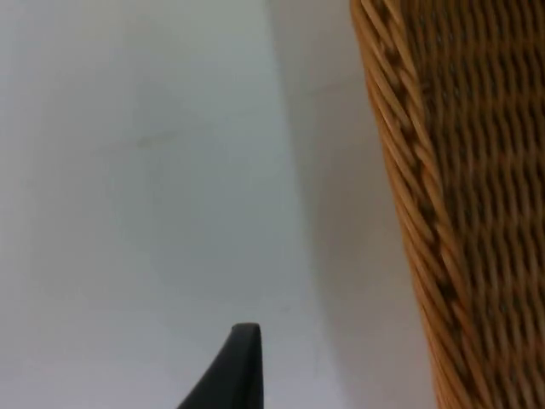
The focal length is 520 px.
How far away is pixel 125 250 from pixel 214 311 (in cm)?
4.5

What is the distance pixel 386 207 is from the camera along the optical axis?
0.228 m

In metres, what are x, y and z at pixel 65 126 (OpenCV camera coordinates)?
(-0.091, -0.038, 0.229)

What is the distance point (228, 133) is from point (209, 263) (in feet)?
0.192

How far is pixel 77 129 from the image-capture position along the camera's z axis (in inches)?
9.01

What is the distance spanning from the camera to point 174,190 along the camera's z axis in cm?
22.5

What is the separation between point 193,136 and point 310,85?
0.190 ft

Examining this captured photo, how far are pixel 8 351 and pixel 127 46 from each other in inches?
5.46

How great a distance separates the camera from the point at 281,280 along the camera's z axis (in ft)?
0.720

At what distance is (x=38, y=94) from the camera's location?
231 mm

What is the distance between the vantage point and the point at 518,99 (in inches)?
8.72

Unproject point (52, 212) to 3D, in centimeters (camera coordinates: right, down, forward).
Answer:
(-9.4, -0.1, 22.1)

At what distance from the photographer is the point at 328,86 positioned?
0.238 metres

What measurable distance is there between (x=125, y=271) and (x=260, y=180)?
0.068 m

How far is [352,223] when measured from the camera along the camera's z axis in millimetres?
226

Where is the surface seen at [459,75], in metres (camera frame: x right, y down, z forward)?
(0.077, -0.058, 0.222)

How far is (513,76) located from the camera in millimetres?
223

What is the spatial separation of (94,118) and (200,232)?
6.9 cm
